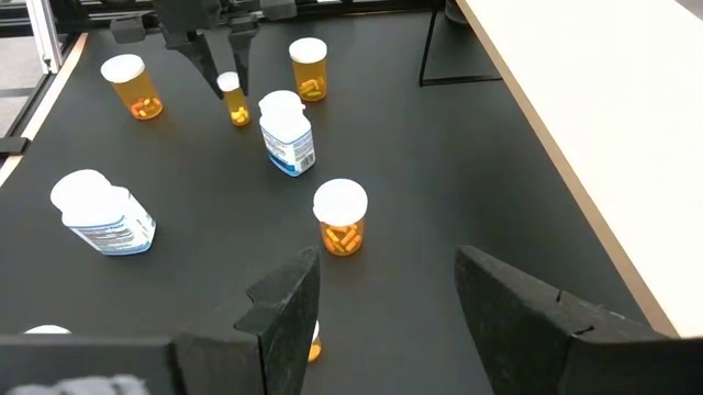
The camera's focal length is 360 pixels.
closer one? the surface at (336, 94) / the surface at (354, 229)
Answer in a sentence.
Checking the surface at (336, 94) against the surface at (354, 229), the one with less depth is the surface at (354, 229).
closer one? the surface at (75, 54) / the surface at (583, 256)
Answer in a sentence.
Checking the surface at (75, 54) against the surface at (583, 256), the one with less depth is the surface at (583, 256).
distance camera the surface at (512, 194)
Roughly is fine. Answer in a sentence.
From where the picture was taken, the surface at (512, 194) is about 38 cm away.
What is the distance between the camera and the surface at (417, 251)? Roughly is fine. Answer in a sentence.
The estimated depth of the surface at (417, 251) from the camera is 34 cm.
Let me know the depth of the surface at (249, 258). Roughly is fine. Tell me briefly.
The depth at the surface at (249, 258) is 34 cm.
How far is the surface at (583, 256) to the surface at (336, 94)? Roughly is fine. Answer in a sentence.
The direct distance between the surface at (583, 256) and the surface at (336, 94) works out to 34 cm.
